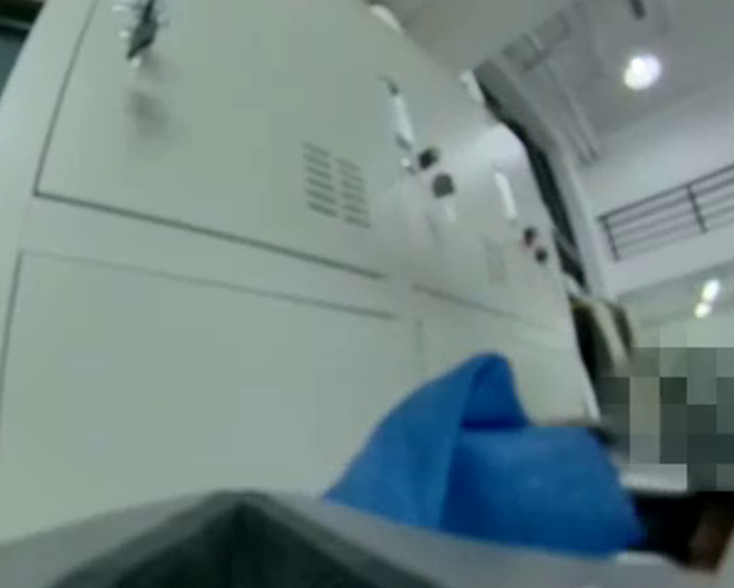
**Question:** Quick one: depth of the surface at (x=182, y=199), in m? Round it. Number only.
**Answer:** 0.19

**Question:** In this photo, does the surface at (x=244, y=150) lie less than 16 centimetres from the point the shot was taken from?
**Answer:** No

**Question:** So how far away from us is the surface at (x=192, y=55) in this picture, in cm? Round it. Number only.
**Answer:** 23

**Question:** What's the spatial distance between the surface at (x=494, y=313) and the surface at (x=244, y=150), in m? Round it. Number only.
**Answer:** 0.35

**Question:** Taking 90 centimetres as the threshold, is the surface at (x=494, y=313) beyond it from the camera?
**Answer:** No

